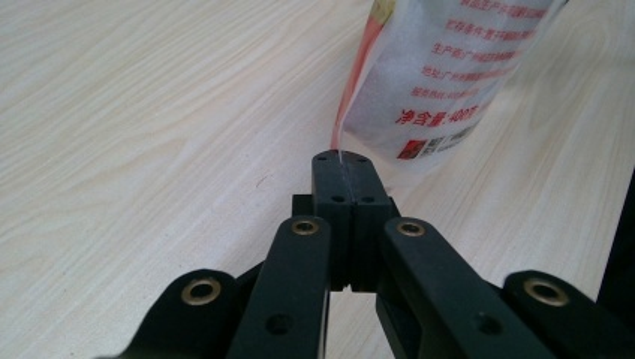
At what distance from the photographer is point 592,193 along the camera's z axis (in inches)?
7.92

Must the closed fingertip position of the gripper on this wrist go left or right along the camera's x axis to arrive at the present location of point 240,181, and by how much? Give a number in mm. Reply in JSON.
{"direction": "left", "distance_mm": 55}

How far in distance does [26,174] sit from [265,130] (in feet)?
0.460

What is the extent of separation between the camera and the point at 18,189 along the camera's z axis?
0.181 meters

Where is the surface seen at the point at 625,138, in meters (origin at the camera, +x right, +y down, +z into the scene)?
(0.216, -0.029, 0.227)

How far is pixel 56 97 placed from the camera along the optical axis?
0.218m

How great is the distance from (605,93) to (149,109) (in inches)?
13.35

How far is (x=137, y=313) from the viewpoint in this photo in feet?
0.498

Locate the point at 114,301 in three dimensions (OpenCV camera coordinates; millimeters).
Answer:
(-97, 58, 154)

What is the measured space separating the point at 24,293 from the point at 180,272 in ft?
0.233

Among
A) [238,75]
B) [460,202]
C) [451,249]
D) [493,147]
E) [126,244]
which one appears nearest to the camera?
[451,249]

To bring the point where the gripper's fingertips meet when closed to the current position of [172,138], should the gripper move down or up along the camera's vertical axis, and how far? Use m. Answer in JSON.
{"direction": "up", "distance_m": 0.034}

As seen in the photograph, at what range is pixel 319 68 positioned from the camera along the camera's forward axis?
0.812 feet

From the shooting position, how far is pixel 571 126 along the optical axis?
0.756ft

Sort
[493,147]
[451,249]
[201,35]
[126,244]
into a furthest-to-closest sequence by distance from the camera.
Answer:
1. [201,35]
2. [493,147]
3. [126,244]
4. [451,249]

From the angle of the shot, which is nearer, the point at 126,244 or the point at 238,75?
the point at 126,244

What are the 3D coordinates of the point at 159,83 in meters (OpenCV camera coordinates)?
(-0.112, -0.069, 0.230)

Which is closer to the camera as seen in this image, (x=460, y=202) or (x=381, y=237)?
(x=381, y=237)

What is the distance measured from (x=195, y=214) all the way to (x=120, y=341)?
0.067 m

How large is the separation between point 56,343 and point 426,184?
0.665 ft

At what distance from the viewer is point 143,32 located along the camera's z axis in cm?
25.9

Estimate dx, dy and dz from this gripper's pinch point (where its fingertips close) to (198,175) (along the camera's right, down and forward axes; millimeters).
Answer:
(-80, -10, 79)

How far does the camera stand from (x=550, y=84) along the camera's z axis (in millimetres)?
253

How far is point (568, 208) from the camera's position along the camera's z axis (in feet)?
0.639

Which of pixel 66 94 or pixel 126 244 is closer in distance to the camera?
pixel 126 244

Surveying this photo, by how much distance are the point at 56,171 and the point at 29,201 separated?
0.021 m

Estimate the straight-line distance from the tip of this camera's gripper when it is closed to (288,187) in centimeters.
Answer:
8.3
